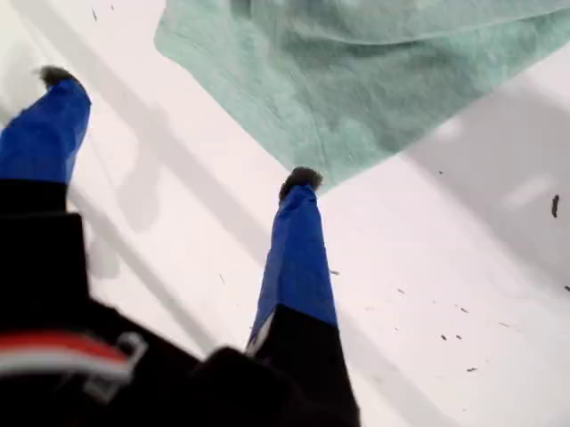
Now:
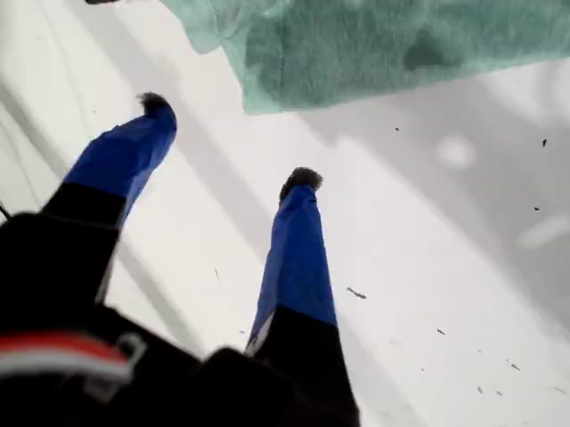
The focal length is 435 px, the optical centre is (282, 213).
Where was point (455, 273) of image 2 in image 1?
[402, 228]
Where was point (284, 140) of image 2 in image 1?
[248, 140]
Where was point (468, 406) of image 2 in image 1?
[446, 356]
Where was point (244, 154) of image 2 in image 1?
[220, 159]
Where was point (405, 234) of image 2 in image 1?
[356, 202]
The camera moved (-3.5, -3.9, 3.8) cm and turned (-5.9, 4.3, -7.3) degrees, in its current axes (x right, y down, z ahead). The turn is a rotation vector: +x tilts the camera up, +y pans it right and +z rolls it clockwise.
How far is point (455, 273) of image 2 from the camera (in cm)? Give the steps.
In image 1: (402, 228)
Lens distortion: small
Corrected for the turn = (402, 228) rotated by (5.9, -4.3, 7.3) degrees = (368, 196)
Shift in x = 368 − 455 = -87 px
Pixels from centre = 368 − 282 = 86 px
Depth = (focal length × move right − pixels from centre × move ahead) / shift = (435 × (-3.5) − 86 × 3.8) / (-87) = (-1522.5 − 326.8) / (-87) = -1849.3 / (-87) = 21.3 cm
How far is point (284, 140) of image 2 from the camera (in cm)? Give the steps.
In image 1: (248, 140)
Lens distortion: small
Corrected for the turn = (248, 140) rotated by (5.9, -4.3, 7.3) degrees = (227, 86)
Shift in x = 227 − 284 = -57 px
Pixels from centre = 227 − 282 = -55 px
Depth = (focal length × move right − pixels from centre × move ahead) / shift = (435 × (-3.5) − (-55) × 3.8) / (-57) = (-1522.5 − (-209)) / (-57) = -1313.5 / (-57) = 23.0 cm
